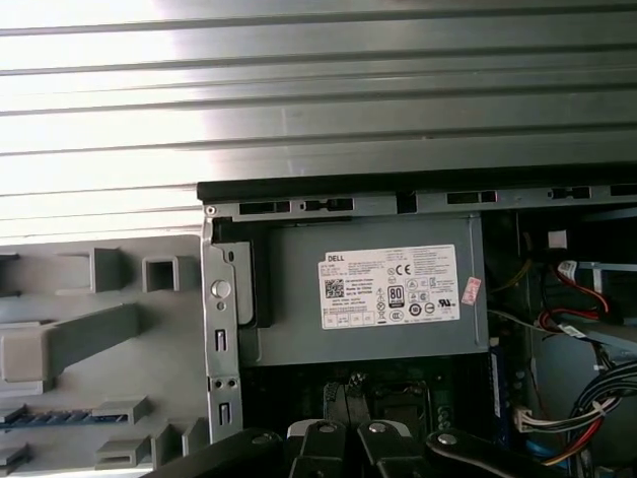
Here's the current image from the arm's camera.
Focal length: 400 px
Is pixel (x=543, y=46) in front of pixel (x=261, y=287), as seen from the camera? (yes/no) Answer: No
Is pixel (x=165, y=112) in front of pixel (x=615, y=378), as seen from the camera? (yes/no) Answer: No
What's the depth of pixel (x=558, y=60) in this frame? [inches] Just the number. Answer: 15.5
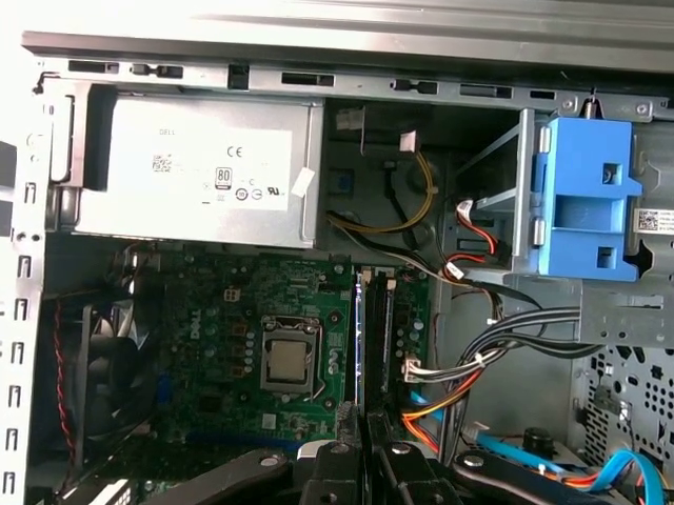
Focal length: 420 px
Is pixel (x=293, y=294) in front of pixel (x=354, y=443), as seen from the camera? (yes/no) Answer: No
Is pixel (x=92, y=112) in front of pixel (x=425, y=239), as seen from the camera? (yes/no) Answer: Yes
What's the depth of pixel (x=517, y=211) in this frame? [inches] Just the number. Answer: 8.6
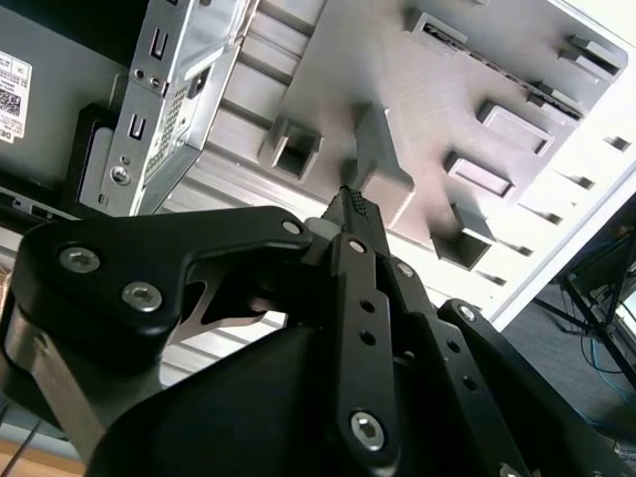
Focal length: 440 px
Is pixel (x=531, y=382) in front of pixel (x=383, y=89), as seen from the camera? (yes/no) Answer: Yes
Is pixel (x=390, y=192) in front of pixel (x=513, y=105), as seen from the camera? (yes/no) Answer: Yes
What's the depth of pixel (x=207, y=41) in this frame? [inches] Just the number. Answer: 8.6
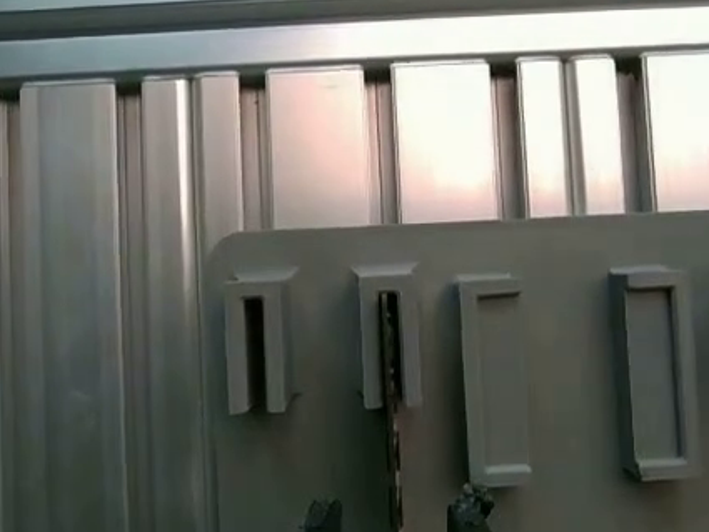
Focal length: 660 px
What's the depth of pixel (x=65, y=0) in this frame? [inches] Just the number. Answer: 8.0
